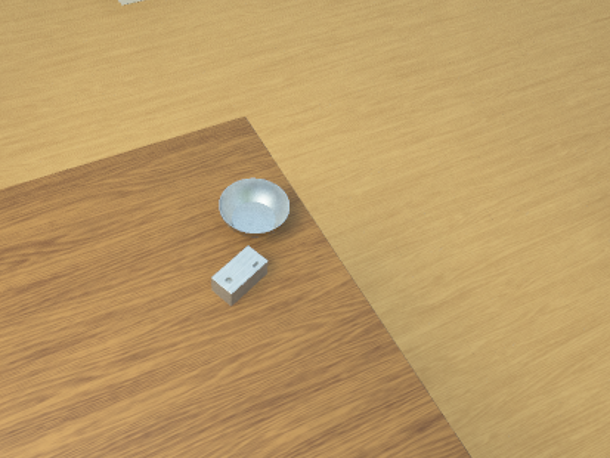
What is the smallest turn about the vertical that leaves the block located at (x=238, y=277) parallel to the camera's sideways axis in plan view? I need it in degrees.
51
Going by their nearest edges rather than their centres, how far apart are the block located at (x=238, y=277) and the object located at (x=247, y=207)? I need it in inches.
0.8
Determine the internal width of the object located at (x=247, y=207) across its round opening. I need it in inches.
4.1
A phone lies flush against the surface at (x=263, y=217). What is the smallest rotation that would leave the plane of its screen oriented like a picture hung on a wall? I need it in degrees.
90
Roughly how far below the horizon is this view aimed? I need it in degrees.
52
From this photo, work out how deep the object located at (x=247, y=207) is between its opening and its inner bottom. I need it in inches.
1.3
